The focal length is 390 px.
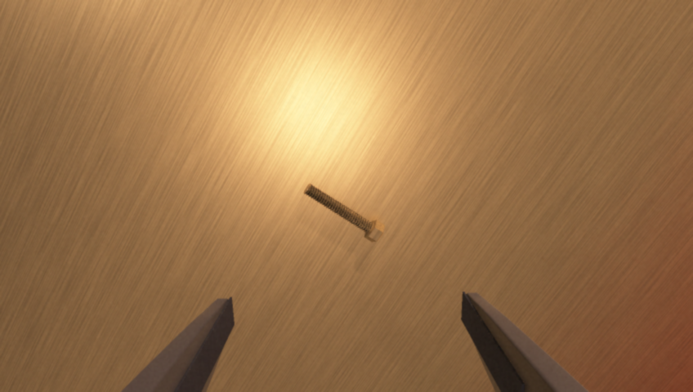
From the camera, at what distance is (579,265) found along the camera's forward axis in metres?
0.21

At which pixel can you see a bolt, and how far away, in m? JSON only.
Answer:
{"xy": [346, 213], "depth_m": 0.184}

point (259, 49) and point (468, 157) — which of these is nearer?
point (259, 49)

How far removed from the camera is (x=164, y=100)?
0.17 meters

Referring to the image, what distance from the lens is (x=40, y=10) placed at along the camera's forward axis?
0.512 ft

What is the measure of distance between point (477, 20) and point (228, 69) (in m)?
0.11

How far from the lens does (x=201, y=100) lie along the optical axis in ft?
0.56

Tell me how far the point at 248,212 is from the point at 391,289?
8.4cm

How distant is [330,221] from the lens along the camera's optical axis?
0.630ft

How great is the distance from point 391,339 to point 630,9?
0.654 feet

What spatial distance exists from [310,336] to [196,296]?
0.205 feet

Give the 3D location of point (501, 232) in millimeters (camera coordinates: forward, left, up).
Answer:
(202, -81, -19)

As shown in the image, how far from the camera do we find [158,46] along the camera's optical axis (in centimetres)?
16.4

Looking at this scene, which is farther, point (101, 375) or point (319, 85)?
point (101, 375)

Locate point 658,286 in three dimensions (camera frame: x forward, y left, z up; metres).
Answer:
(0.221, -0.178, -0.052)

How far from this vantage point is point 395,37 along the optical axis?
0.563ft

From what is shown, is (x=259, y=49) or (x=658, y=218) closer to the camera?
(x=259, y=49)

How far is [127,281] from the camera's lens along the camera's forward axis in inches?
7.49
